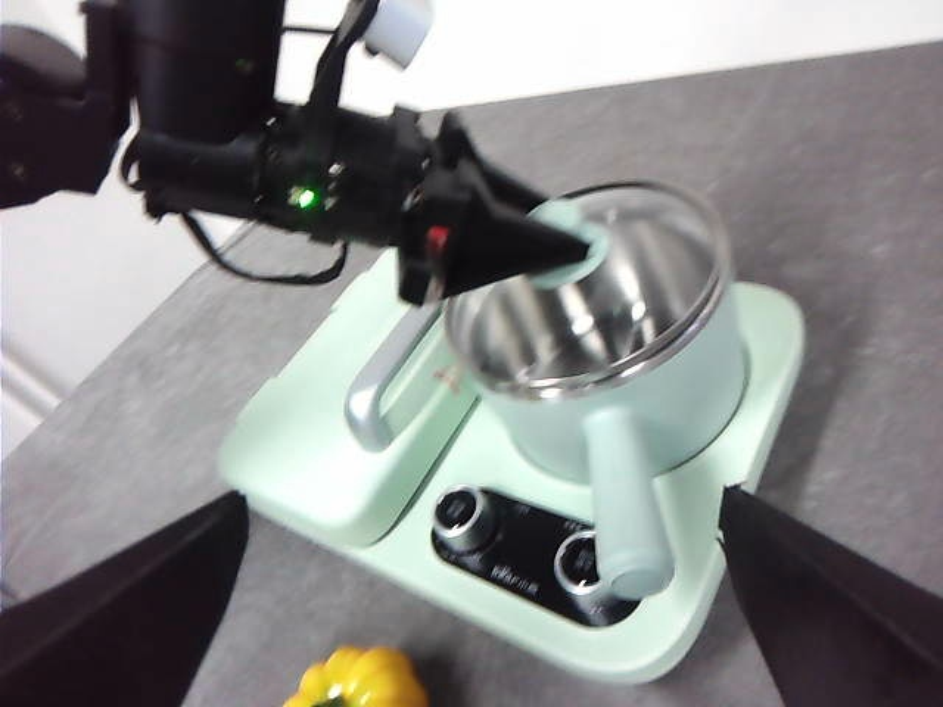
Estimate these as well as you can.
How far does the lid at (557, 332) sit to either side of the jaws? Tell me briefly. From here, 4.3 cm right.
How far ahead of the fingertips is the lid at (557, 332), measured along the gripper's pointing direction? Tell me briefly. That'd be 26.4 cm.
